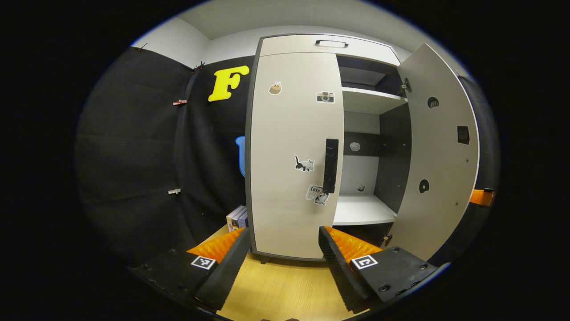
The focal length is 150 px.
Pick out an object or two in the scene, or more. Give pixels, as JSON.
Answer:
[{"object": "bar handle", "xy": [331, 43]}]

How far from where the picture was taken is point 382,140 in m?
0.541

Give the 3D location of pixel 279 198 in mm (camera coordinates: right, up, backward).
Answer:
(-13, -119, -401)

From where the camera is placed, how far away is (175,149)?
0.791m

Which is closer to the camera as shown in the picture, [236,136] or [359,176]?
[359,176]

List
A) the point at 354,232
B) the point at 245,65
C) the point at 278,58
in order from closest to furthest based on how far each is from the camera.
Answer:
the point at 278,58
the point at 354,232
the point at 245,65

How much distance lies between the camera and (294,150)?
37.2 centimetres

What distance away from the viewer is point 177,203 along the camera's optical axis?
78.7 cm

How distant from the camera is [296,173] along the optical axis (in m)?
0.380

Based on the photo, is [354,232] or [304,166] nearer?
[304,166]

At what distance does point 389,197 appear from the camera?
45.2 centimetres

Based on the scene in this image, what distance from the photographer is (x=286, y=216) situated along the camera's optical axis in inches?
16.05

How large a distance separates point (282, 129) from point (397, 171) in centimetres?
45.6

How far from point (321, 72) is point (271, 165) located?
0.343m

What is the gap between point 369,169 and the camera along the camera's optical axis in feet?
1.957

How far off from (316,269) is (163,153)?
3.799 feet

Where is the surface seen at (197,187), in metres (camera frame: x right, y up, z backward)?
(-0.629, -0.207, -0.873)

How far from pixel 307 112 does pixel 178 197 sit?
1.055m
